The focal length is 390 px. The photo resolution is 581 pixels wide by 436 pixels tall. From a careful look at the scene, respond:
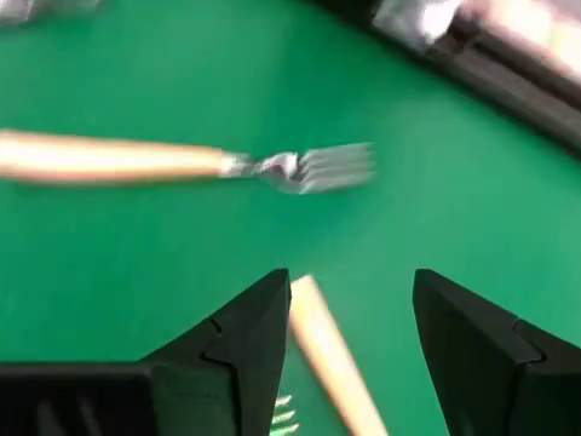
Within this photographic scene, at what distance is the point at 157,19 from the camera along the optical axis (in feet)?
0.915

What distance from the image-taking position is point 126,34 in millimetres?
268

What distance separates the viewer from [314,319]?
21.1 centimetres

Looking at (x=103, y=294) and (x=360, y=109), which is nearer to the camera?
(x=103, y=294)

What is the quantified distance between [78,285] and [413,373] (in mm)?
188

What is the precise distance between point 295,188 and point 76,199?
123 millimetres

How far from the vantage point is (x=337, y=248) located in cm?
24.3

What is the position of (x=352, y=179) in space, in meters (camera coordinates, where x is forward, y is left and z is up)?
(0.263, -0.042, 0.026)

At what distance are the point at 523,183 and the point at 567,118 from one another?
0.076m

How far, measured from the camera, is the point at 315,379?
21.0 centimetres

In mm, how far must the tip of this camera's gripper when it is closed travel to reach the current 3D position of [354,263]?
135

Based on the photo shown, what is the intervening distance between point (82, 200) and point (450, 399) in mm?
207

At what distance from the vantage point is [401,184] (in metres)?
0.273

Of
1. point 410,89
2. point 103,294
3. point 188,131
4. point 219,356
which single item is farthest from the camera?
point 410,89

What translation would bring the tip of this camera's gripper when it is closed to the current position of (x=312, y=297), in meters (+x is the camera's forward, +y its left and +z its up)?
(0.109, 0.004, -0.025)

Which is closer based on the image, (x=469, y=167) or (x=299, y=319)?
(x=299, y=319)

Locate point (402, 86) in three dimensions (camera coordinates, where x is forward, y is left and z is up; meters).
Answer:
(0.307, -0.089, 0.104)

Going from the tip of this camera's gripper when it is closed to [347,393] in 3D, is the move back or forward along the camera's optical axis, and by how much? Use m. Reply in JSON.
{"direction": "forward", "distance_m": 0.097}

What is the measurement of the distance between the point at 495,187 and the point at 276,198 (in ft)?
0.567

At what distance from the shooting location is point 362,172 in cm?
26.7

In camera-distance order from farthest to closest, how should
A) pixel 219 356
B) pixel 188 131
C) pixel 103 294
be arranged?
pixel 188 131, pixel 103 294, pixel 219 356

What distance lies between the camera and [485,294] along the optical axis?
254 mm

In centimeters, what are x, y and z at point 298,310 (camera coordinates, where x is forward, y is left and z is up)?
(21.0, -0.4, -4.9)

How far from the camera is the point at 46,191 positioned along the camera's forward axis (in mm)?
216

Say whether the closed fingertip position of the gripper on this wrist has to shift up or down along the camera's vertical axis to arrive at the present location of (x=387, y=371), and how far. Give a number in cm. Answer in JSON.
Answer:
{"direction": "down", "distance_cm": 6.8}

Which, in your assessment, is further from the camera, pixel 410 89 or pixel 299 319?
pixel 410 89

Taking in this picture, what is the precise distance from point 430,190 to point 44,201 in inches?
9.40
